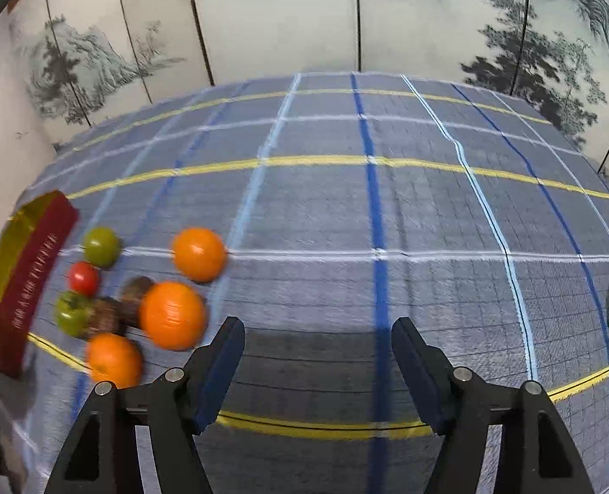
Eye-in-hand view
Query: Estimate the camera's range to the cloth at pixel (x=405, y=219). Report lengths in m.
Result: About 0.188 meters.
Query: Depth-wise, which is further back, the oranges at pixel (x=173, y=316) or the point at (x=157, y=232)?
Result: That would be the point at (x=157, y=232).
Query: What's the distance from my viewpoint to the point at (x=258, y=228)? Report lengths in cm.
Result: About 19.8 centimeters.
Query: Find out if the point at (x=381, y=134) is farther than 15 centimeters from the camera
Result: Yes.
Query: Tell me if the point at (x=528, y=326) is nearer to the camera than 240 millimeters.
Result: Yes.
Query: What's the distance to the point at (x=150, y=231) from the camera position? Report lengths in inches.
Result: Around 8.3 inches.
